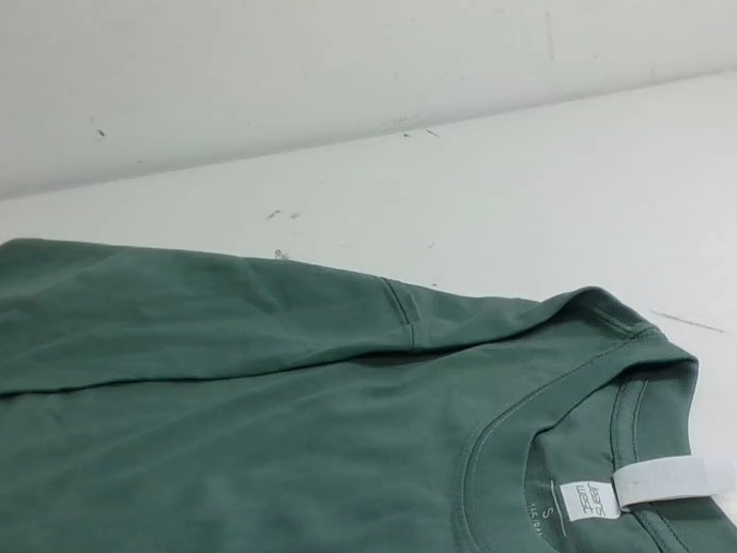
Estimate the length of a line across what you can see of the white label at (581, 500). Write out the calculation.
Real size ≈ 1.9 cm
Edges: (562, 501), (616, 499)
Size in the image = √((616 − 562)² + (501 − 499)²) = 54 px
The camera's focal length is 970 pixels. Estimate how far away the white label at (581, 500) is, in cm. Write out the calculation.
Distance = focal length × real size / size in the image = 970 × 1.9 / 54 = 34.1 cm
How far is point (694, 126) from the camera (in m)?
0.666
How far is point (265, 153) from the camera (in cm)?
74.9
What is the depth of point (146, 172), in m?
0.746
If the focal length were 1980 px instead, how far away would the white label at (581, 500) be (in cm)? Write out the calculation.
Distance = focal length × real size / size in the image = 1980 × 1.9 / 54 = 69.7 cm
